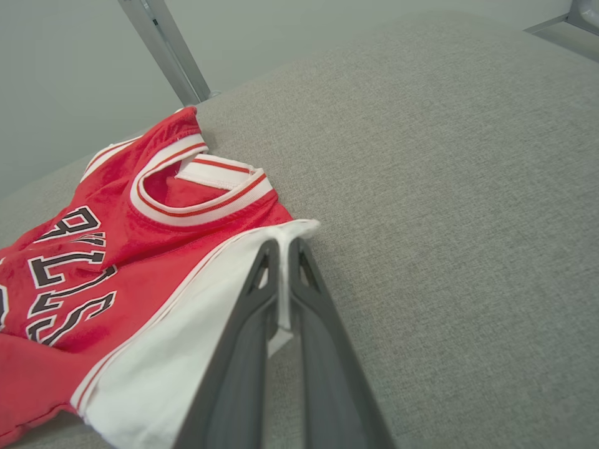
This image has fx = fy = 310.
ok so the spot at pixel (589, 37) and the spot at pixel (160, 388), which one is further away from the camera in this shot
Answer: The spot at pixel (589, 37).
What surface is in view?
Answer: A plain, speckled grey surface.
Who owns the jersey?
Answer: Can't tell from the photo.
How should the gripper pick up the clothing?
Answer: Pinch a fold of the fabric gently and lift slowly so it doesn't snag or slip.
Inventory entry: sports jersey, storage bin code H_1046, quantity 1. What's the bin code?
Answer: H_1046
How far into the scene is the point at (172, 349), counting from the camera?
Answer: About 120 mm.
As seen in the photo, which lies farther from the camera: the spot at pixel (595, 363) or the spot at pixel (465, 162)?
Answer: The spot at pixel (465, 162).
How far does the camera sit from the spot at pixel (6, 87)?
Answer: About 566 mm.
